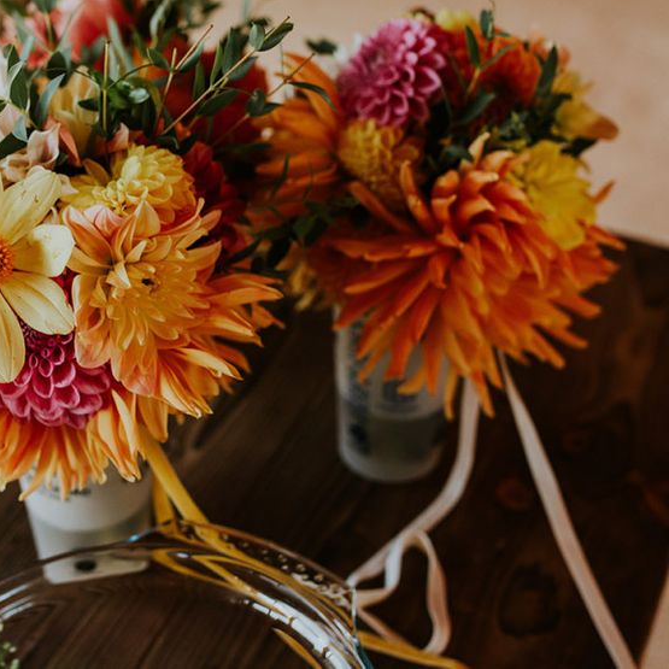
the bouquet of bright flowers located at <440, 195> physical width (cm) = 23.6
the cream ribbon located at <446, 505> depth from viewpoint (cm) = 106.8
required jaw opening for the white vase located at <385, 417> (cm) = 8.0
the bouquet of bright flowers located at <440, 195> depth value (cm) = 96.0
